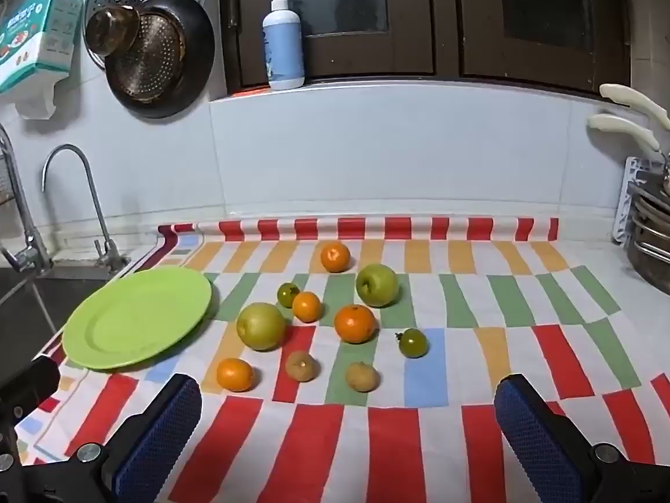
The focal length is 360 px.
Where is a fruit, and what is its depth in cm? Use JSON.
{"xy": [261, 325], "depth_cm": 34.2}
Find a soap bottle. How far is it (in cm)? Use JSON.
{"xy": [283, 24], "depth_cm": 44.6}
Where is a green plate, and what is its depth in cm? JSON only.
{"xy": [145, 311], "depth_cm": 42.0}
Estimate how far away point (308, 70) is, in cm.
53.7
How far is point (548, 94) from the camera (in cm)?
45.5
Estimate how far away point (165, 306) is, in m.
0.429
